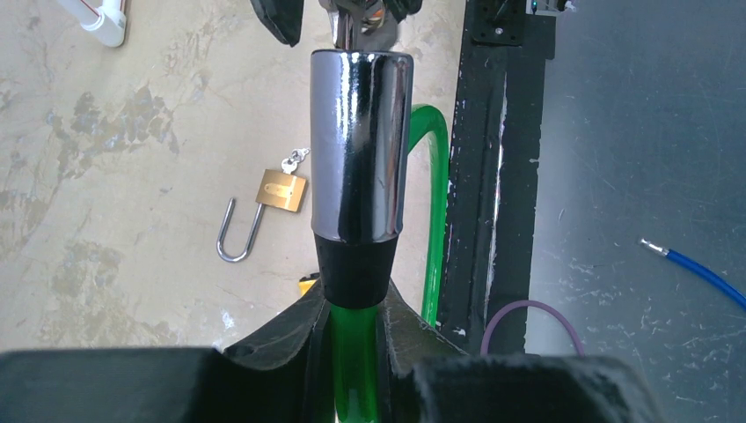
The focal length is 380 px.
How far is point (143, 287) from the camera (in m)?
0.48
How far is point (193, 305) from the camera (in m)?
0.47
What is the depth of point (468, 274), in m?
0.46
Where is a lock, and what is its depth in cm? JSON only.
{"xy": [281, 193], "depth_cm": 47.7}
